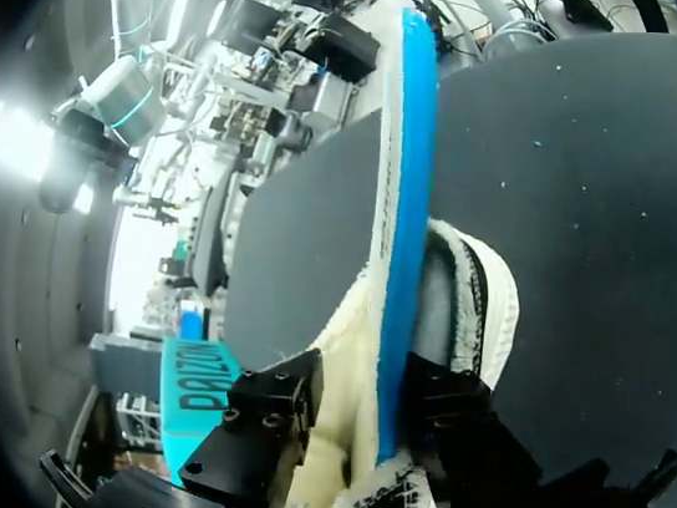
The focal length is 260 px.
Is the surface at [138, 308] more distant from the camera than 800 cm? -> Nope.
How far does the surface at [270, 293] lie from the point of view of this shot? No need to be exact. -> 37 cm.
Which of these two is further from the camera: the surface at [250, 303], the surface at [350, 153]? -> The surface at [250, 303].
which of the surface at [268, 430] and the surface at [529, 351] does the camera see from farther away -> The surface at [529, 351].
Checking: how far is the surface at [138, 308] from the surface at [350, 153]? No need to be exact. -> 499 cm.
Camera-to-surface at [255, 94] range? No need to be exact. -> 175 cm.
Not the pixel distance, the real one: how far is the surface at [268, 430] from the surface at [270, 293]? No need to be exact. -> 32 cm.
